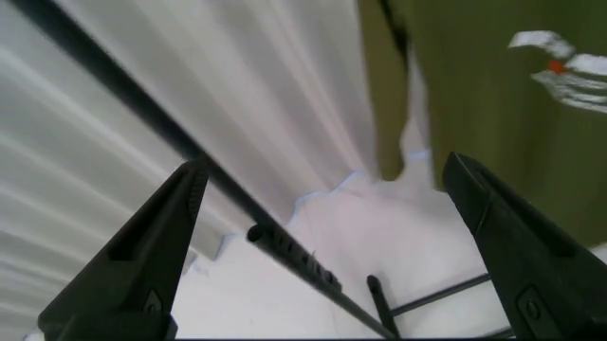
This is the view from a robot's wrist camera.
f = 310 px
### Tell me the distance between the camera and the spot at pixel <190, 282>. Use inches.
~52.5 inches

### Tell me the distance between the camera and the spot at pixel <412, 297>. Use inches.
~35.9 inches

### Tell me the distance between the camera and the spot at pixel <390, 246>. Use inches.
~40.6 inches

